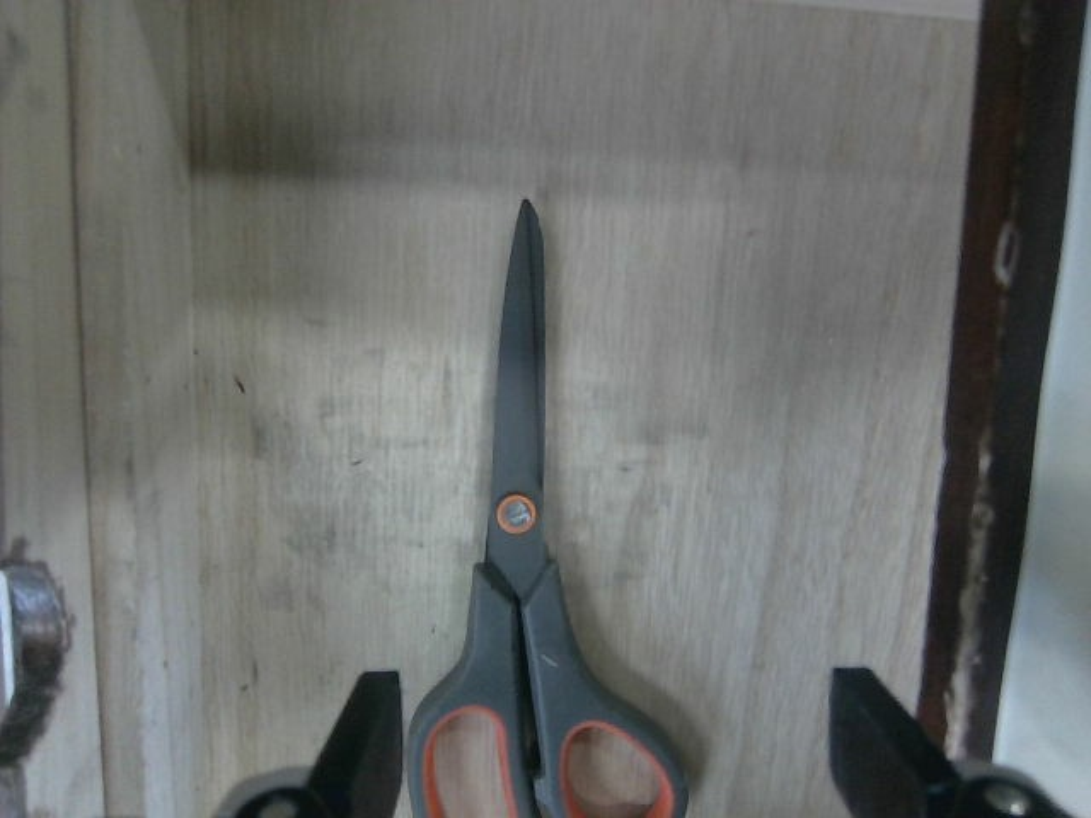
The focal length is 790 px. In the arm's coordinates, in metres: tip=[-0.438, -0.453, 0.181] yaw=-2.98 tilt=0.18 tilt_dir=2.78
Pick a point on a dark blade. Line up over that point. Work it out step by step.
Dark blade: pixel (517, 554)
Spot straight below the gripper: (563, 581)
Error right in the picture ≈ -0.012 m
Error up in the picture ≈ 0.008 m
Picture right, in the arm's axes = (cos(yaw), sin(yaw)) = (cos(-2.98), sin(-2.98)) = (-0.987, -0.161)
Picture up, in the arm's axes = (-sin(yaw), cos(yaw)) = (0.161, -0.987)
Move = error right × picture right + error up × picture up = -0.012 × (-0.987, -0.161) + 0.008 × (0.161, -0.987) = (0.013, -0.006) m
New position = tip + move = (-0.438, -0.453) + (0.013, -0.006) = (-0.425, -0.459) m
Distance to move = √(0.013² + (-0.006)²) = 0.014 m
Already lined up (within 0.02 m)? 0.014 < 0.02, so yes
